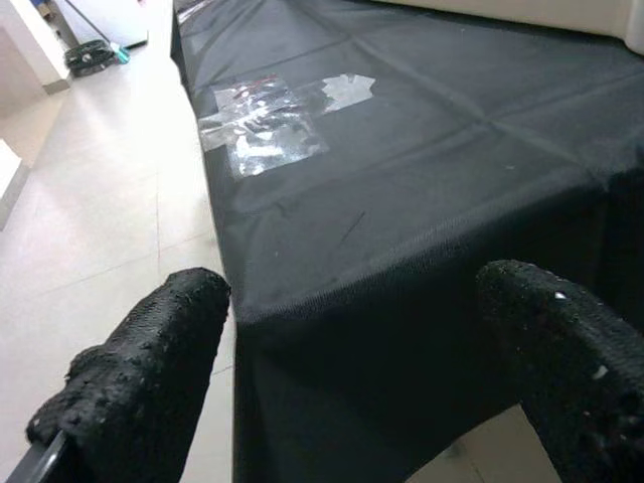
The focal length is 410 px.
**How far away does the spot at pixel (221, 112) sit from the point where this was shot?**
321 mm

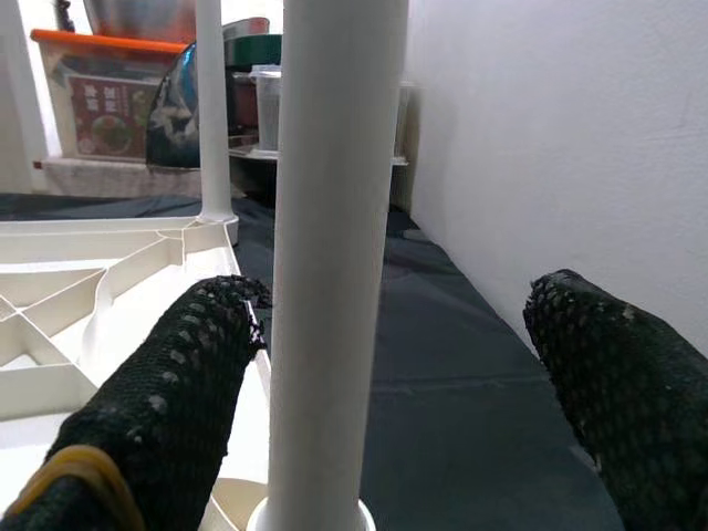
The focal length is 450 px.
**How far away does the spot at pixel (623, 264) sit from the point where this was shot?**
384 mm

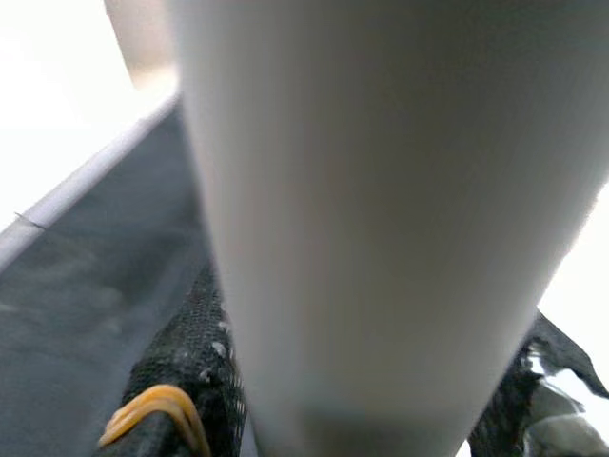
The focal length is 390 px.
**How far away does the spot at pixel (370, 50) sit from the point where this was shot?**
40 mm

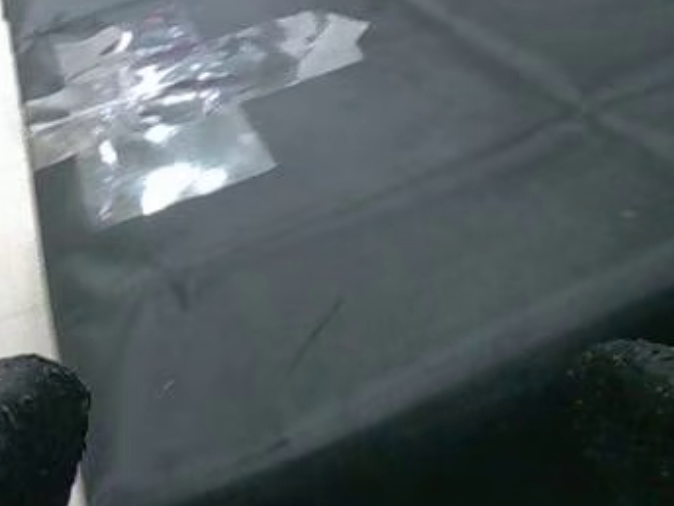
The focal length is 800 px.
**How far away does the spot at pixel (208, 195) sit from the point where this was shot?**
241 mm

